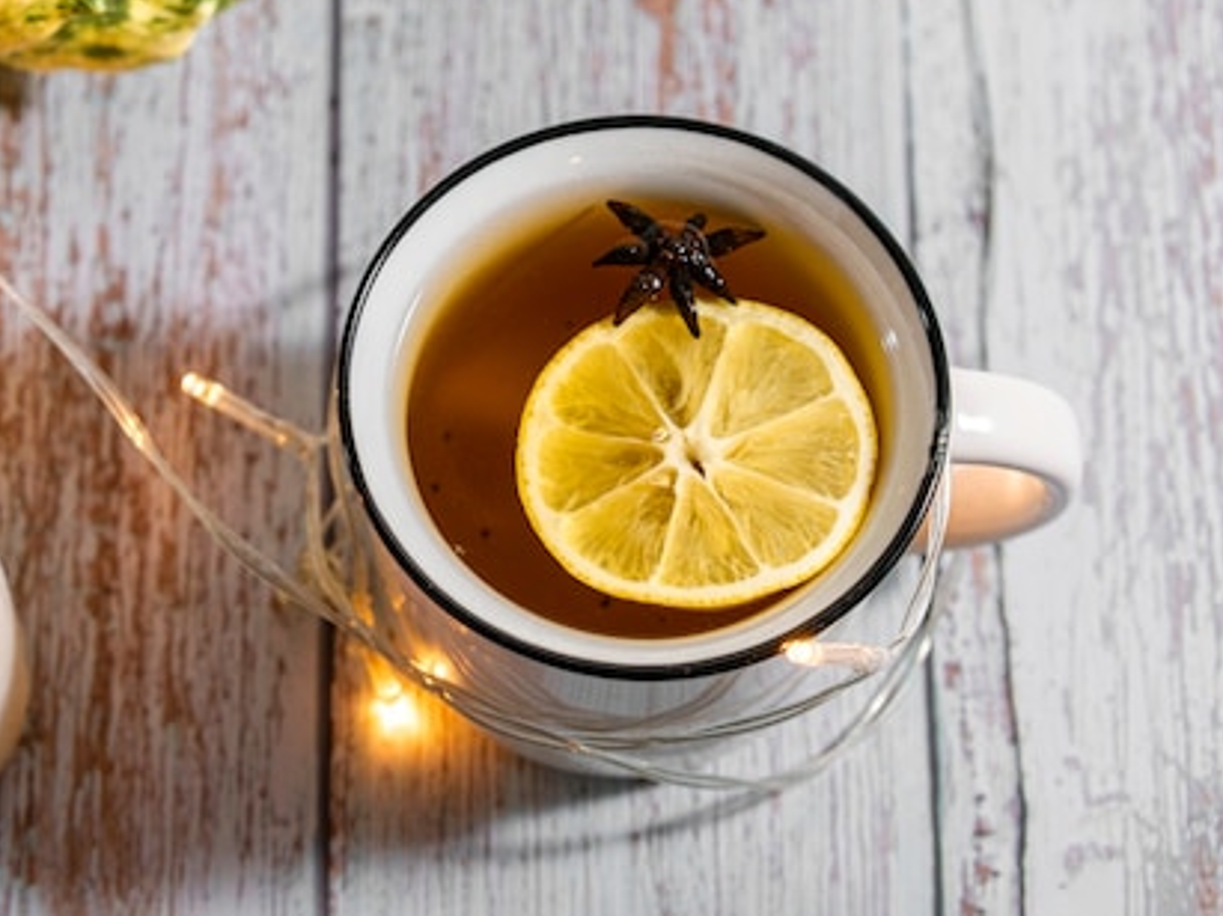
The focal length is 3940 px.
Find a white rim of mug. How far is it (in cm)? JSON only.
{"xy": [790, 629], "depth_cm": 58.1}
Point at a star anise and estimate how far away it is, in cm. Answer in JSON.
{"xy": [673, 263], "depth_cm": 60.9}
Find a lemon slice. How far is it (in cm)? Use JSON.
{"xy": [697, 456], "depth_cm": 60.1}
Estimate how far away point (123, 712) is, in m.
0.67
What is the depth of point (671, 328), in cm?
61.2
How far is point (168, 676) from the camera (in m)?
0.67
